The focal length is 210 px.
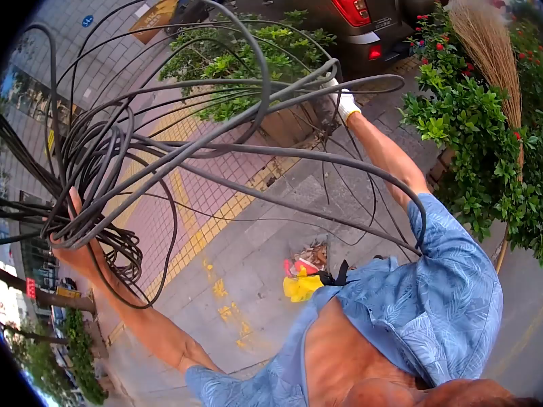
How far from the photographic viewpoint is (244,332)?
5.622 feet

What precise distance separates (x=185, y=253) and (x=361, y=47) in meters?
2.65

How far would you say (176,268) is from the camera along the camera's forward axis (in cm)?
228.5

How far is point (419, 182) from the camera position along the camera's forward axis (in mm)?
319

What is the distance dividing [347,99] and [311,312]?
0.52 meters

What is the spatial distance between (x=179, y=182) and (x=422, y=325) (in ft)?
9.54

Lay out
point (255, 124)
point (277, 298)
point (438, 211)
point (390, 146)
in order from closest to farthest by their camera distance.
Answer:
point (255, 124) → point (438, 211) → point (390, 146) → point (277, 298)

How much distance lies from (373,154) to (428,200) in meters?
0.19

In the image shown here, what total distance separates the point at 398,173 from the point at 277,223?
59.93 inches

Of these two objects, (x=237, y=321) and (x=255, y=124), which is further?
(x=237, y=321)

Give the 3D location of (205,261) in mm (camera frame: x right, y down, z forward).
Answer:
(-694, 597, 2053)

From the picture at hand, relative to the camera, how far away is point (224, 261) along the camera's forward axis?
195.7 cm

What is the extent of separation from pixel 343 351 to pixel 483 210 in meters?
0.77

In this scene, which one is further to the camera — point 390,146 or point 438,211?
point 390,146

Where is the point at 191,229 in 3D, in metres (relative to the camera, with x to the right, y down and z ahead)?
(-0.934, 0.303, 2.291)

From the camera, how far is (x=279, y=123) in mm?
1777

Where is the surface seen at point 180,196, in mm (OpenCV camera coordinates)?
(-1174, -92, 2520)

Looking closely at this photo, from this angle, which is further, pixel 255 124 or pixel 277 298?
pixel 277 298

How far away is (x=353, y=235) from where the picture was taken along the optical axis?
4.966ft

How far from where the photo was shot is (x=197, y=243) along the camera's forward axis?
220.3 centimetres

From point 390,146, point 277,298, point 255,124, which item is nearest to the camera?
point 255,124

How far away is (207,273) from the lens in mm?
1997

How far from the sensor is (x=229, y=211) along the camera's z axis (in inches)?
79.90
